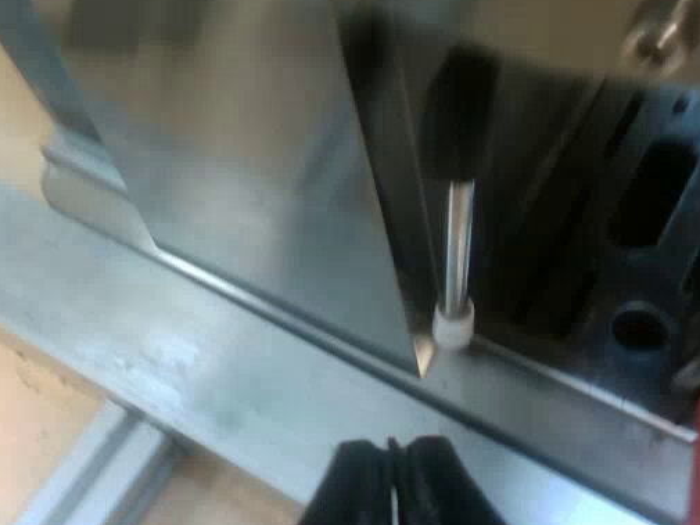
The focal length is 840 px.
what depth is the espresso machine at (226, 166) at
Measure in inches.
9.6 in

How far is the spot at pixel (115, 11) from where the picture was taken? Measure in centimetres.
20.8 cm

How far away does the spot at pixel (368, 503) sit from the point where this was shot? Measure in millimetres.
94 mm

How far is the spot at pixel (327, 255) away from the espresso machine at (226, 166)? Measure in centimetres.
4.0 cm

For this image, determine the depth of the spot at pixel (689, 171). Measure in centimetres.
31.6 cm

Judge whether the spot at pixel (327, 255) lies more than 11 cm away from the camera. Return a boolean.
true

